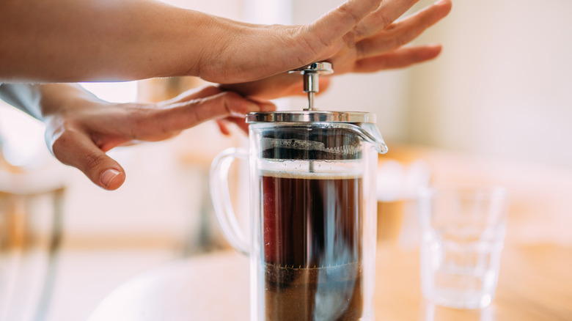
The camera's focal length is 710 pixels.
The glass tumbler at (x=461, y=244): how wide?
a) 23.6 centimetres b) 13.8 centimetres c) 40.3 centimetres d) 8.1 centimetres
d
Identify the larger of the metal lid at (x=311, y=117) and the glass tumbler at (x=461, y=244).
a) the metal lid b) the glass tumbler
b
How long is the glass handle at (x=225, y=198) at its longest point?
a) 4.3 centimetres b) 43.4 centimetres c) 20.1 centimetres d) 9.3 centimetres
d
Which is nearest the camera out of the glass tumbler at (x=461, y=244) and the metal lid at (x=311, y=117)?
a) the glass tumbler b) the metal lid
b
